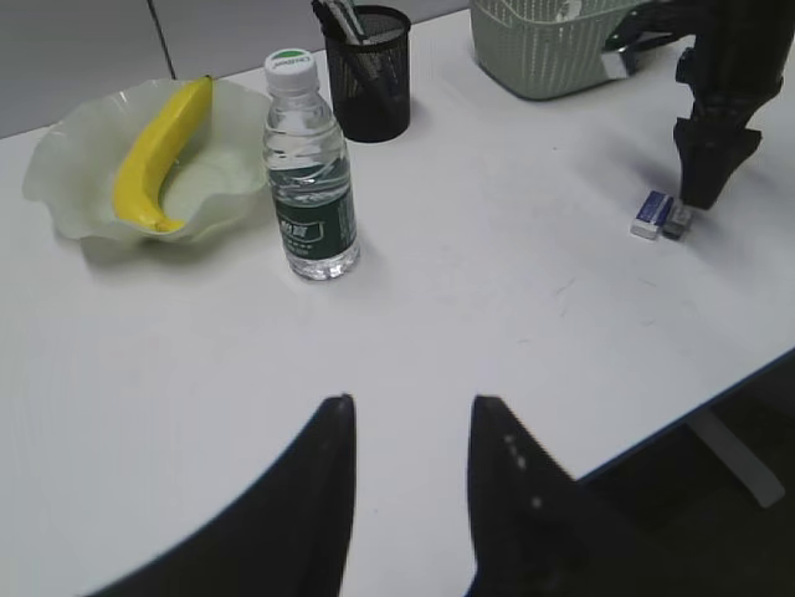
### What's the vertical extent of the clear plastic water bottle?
171 millimeters.

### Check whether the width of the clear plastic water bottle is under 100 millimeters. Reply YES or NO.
YES.

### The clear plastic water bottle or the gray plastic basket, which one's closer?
The clear plastic water bottle.

